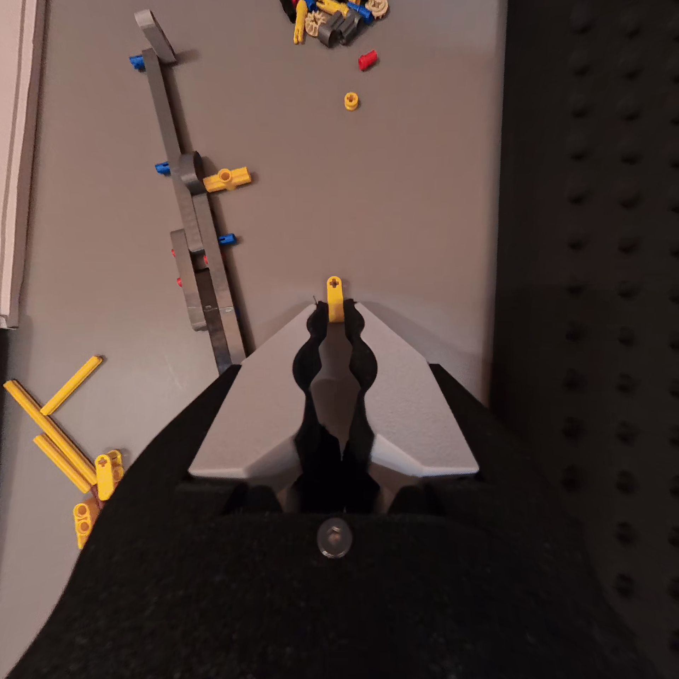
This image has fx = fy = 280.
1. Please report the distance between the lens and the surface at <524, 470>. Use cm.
6.4 cm.
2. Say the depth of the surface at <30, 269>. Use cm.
15.6 cm.
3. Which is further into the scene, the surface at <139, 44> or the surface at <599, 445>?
The surface at <139, 44>.
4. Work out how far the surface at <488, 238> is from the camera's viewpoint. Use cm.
15.4 cm.
